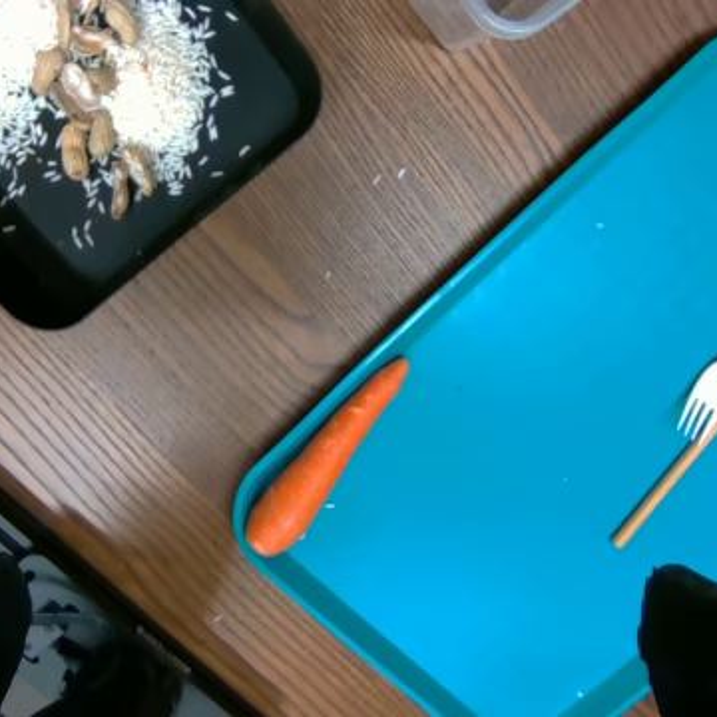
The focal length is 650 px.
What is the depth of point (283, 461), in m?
0.37
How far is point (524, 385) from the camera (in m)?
0.38
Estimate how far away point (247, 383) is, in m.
0.36
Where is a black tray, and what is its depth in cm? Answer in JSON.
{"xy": [48, 277], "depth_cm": 34.1}
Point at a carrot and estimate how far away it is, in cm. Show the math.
Pixel: (291, 500)
Edges: (255, 550), (404, 358)
Size in pixels = √((404 − 255)² + (550 − 358)²) = 243 px
Physical size ≈ 13.6 cm
Depth = focal length × physical size / size in pixels = 650 × 13.6 / 243 = 36.4 cm
